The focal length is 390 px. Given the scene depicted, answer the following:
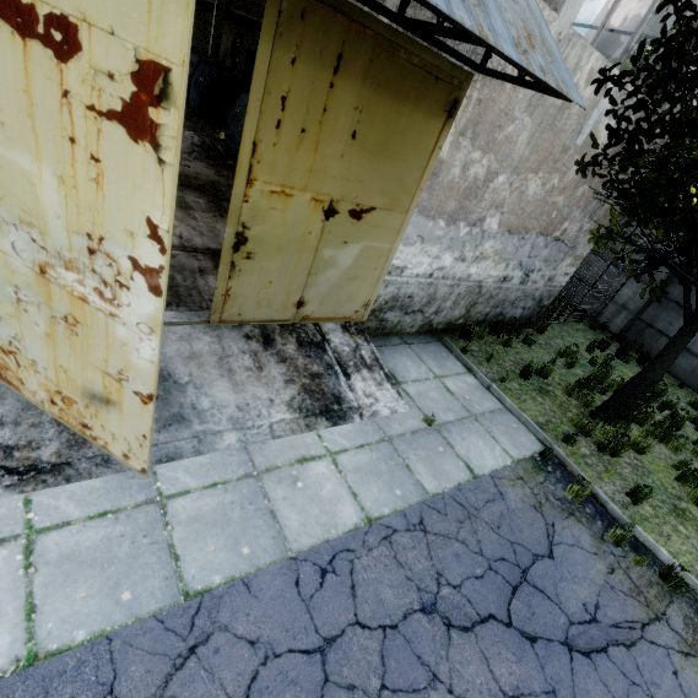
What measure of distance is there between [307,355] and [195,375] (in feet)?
5.65

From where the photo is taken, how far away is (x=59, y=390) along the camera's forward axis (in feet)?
11.3

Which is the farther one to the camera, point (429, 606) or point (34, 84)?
point (429, 606)

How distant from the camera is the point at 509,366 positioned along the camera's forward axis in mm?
8858

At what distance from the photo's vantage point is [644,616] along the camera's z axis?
4.57 metres

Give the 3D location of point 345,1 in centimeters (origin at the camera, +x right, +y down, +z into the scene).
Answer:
(-3, -345, 396)

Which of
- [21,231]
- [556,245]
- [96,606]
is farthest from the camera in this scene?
[556,245]

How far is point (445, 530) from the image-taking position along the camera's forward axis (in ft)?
15.4

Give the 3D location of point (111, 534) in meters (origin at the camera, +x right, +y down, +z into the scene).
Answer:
(-2.10, 1.64, 3.47)

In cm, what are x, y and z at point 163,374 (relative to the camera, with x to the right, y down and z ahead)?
(-226, 32, 483)

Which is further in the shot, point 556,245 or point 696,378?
point 696,378

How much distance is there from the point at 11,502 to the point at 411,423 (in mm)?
4719

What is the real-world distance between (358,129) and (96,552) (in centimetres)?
520

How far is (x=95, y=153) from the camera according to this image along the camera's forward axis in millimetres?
2231

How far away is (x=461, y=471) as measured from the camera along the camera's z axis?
561cm

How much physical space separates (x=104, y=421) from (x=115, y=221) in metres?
1.85

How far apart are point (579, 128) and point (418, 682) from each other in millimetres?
8350

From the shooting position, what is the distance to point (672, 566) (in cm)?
514

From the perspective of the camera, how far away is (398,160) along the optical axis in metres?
5.43

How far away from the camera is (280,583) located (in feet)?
11.9

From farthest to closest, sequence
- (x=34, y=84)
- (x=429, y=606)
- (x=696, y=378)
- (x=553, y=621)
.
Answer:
(x=696, y=378)
(x=553, y=621)
(x=429, y=606)
(x=34, y=84)

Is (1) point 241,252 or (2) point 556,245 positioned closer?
(1) point 241,252

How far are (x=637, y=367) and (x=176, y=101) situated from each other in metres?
13.9
